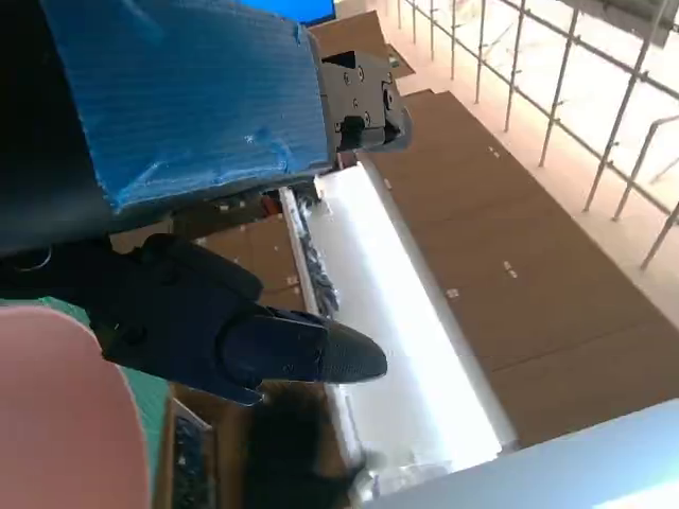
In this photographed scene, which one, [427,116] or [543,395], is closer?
[543,395]

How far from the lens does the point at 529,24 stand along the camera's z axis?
3.25 metres

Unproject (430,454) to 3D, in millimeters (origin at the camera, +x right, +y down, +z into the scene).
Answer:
(395, 844, 1771)

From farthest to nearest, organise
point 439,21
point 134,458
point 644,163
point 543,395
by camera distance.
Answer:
point 439,21 > point 644,163 > point 543,395 > point 134,458

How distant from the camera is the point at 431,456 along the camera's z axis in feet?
5.79

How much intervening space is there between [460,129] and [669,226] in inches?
53.61

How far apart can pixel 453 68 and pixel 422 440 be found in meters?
3.33

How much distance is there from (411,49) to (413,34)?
202mm

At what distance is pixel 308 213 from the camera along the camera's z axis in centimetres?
281.3

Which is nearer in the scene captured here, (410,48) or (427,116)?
(427,116)

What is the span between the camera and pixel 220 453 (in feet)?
5.39

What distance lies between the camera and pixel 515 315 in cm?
198.1

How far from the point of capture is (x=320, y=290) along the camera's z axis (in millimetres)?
2302

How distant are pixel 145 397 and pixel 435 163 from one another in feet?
8.16

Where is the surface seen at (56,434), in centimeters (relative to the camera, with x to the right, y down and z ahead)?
(-21.4, 13.4, 31.3)

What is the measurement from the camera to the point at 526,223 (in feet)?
7.53

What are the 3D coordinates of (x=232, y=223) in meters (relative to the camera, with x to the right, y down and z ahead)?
(-0.692, -0.225, 2.741)

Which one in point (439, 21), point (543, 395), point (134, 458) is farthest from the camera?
point (439, 21)

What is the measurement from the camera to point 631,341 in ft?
5.88

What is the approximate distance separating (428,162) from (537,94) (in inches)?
50.30

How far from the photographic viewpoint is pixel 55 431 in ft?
1.02

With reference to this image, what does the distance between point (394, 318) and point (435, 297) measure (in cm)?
24.2

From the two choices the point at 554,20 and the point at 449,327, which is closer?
the point at 449,327
